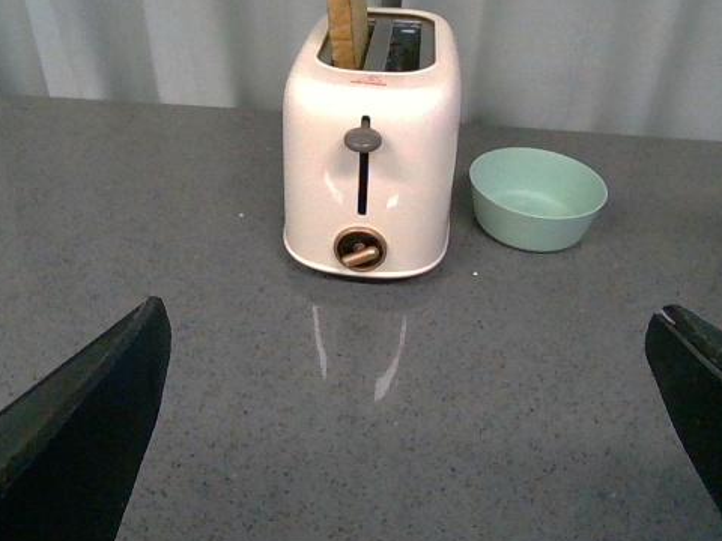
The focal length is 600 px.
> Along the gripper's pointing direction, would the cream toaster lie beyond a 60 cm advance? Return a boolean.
false
